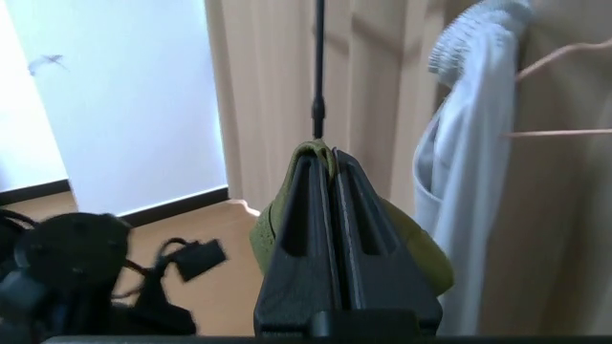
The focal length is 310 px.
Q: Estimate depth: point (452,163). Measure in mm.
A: 334 mm
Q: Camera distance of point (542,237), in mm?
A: 533 mm
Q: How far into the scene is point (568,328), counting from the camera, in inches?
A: 22.0 in
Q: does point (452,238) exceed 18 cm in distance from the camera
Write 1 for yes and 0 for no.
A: 1
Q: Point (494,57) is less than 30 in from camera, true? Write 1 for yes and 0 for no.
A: 1
